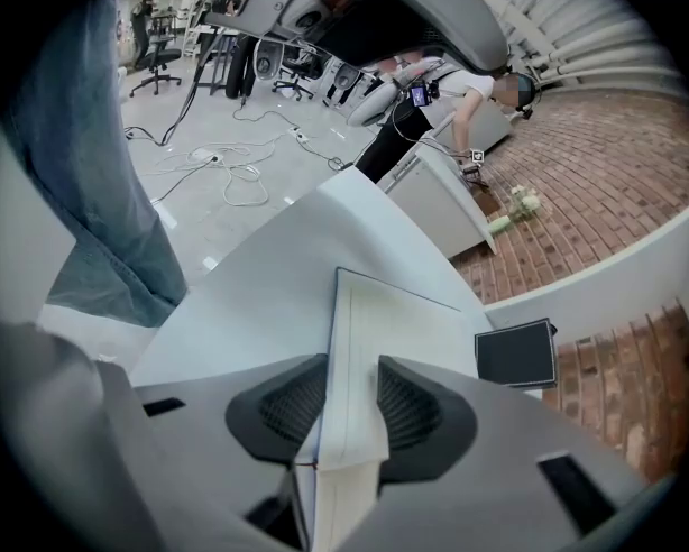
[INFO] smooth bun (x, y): not in view
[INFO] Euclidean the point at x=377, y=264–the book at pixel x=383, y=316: 53 mm
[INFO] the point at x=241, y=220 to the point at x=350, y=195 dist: 772 mm
